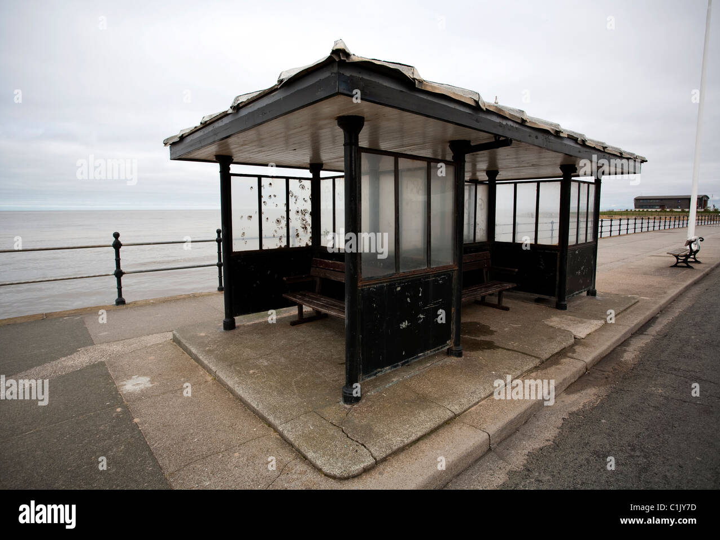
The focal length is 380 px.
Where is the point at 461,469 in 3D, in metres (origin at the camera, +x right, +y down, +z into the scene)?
(0.76, 1.49, 2.84)

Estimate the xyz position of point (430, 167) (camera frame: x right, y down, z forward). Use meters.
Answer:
(0.81, -1.18, 4.36)

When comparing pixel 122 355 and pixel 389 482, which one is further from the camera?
pixel 122 355

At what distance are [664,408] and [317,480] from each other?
3.45 meters

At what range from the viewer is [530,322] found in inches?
239

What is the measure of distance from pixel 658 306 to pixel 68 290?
17.9m

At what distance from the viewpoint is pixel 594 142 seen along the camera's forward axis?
234 inches

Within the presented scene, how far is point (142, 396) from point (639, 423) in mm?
4720

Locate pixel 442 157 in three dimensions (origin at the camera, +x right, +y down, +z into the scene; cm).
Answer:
(120, -165, 553)

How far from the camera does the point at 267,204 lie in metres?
6.11

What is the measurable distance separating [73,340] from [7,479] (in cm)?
330

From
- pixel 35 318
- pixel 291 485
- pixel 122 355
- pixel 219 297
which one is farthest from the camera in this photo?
pixel 219 297

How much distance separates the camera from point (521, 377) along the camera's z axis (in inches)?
163

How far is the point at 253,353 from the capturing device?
469 centimetres

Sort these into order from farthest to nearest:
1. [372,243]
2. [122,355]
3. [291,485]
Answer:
[122,355] > [372,243] > [291,485]

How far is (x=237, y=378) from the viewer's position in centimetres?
398

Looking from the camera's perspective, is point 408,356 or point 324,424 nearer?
point 324,424

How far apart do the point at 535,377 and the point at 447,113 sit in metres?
2.93

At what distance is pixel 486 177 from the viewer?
26.6 ft

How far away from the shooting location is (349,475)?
2.57 meters

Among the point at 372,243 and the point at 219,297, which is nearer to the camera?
the point at 372,243

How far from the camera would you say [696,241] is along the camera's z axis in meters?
12.3
